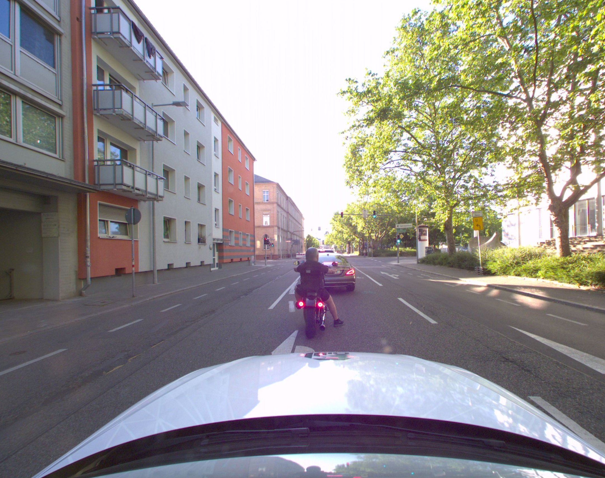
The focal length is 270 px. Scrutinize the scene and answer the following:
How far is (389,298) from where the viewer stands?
8286 millimetres

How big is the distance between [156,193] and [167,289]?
4189 mm

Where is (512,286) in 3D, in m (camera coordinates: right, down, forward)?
(7.95, 1.78, 9.61)

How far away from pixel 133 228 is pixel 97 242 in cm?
232

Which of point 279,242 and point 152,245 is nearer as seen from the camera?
point 152,245

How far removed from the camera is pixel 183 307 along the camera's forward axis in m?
8.18

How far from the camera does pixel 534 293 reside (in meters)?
8.36

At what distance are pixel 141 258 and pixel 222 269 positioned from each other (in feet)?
33.1

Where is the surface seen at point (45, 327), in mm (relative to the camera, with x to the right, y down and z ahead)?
(-5848, 1999, 6658)

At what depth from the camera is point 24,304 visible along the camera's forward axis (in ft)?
29.0

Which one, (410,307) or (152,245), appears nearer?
(410,307)

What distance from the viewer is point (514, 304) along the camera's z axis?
23.0 feet

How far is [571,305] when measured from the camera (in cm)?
688

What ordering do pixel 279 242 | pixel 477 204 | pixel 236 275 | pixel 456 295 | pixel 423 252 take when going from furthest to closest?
pixel 279 242
pixel 423 252
pixel 477 204
pixel 236 275
pixel 456 295

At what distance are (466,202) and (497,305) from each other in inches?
599

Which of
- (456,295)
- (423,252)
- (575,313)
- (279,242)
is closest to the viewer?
(575,313)

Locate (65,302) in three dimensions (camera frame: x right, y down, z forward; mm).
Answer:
(-7447, 2012, 9198)

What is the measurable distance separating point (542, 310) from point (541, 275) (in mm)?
5619

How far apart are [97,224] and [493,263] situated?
1781 cm

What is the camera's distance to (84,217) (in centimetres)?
1027

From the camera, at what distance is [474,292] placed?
9.16 metres

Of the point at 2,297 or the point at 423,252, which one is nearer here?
the point at 2,297

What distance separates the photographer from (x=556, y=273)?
9.61 meters
